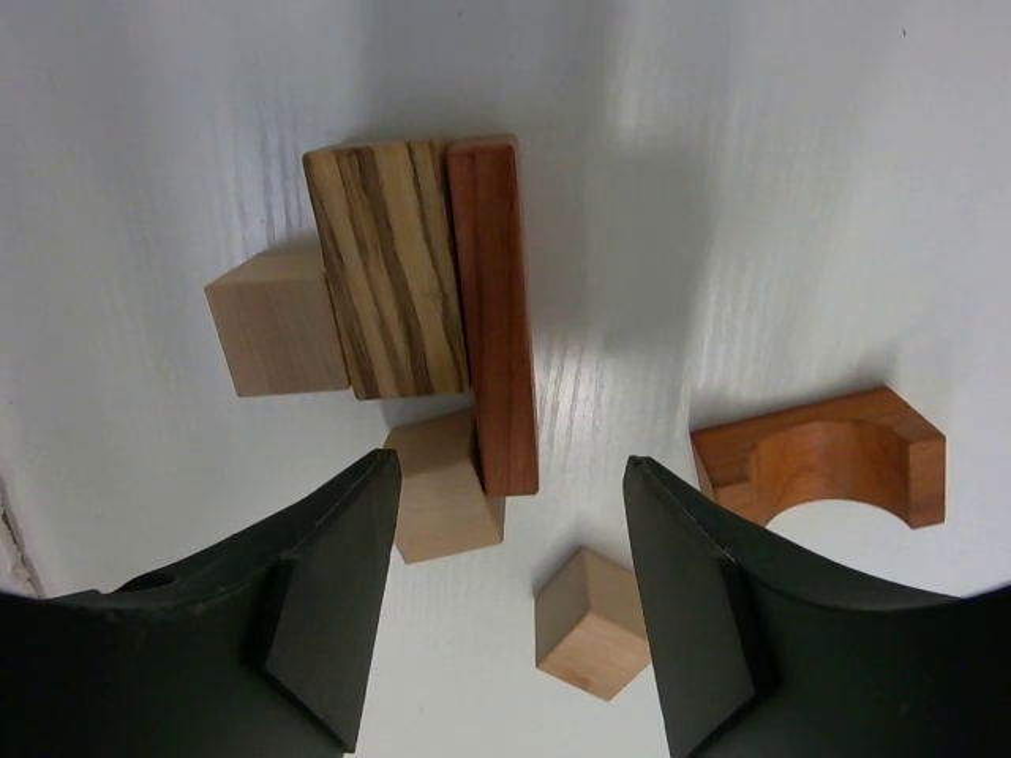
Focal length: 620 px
Treating the image as a 2D array with row 0 at the bottom, is the small cube located at [588, 624] in a lower-numbered row than the striped block located at [387, 269]?

Yes

If this photo were printed on thin paper and viewed through the back against a light, would the striped block located at [387, 269] appear to the left or right of the small cube located at [588, 624]?

Right

Suppose the robot is aiming for the striped block located at [387, 269] but is positioned above the small cube located at [588, 624] by mistake. To fix this, should it move right or left?

Left

